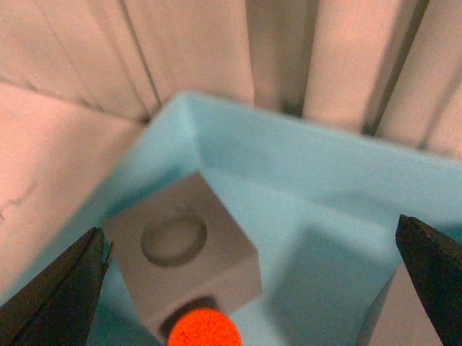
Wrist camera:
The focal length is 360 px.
Q1. How far do the arm's fingertips sit from the orange cylinder @ [204, 339]? Roughly is fine. Use a full sentence.
A1. Measured from the fingertips, the orange cylinder @ [204, 339] is 15 cm away.

